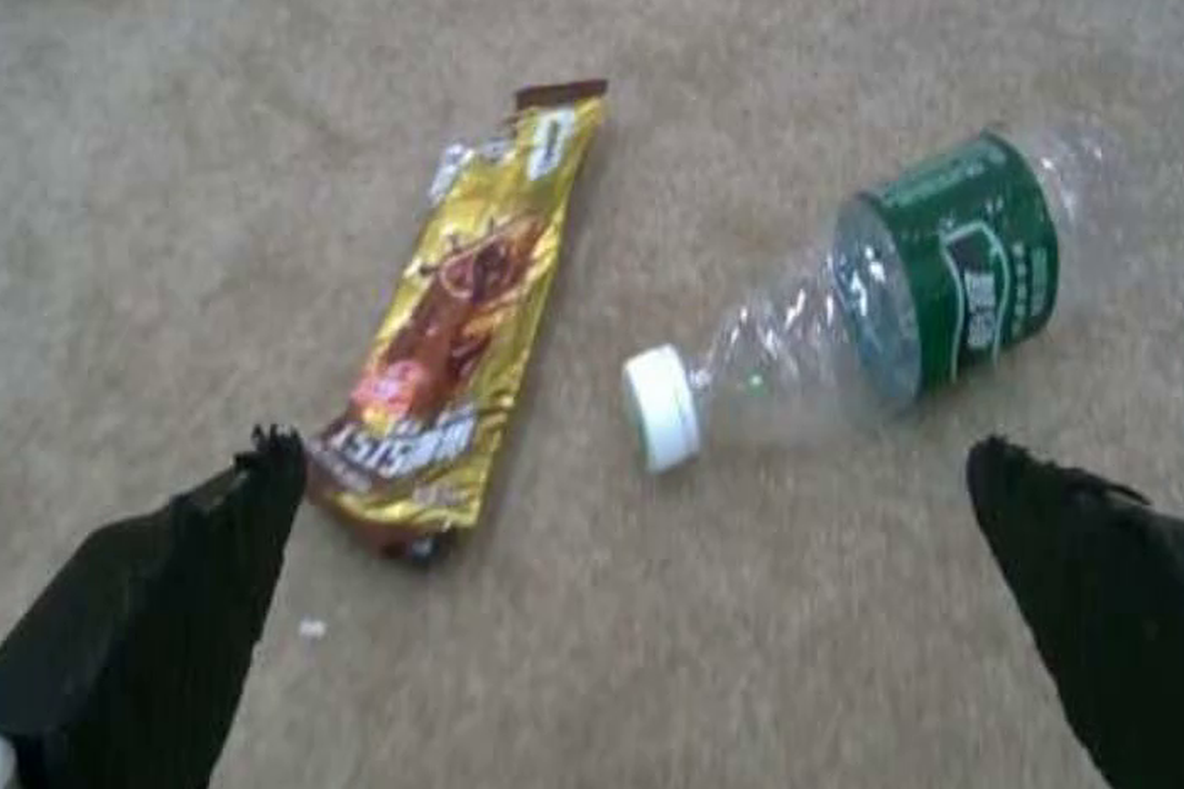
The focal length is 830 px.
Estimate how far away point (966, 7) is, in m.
0.45
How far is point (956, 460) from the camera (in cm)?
29.7
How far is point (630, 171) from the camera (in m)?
0.40
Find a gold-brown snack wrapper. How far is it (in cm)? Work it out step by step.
Position in the image: (467, 321)
Endpoints: (372, 545), (522, 88)
Size in pixels = √((522 − 372)² + (545 − 88)²) = 481 px
Physical size ≈ 20.6 cm
Depth = focal length × physical size ÷ size in pixels = 830 × 20.6 ÷ 481 = 35.5 cm
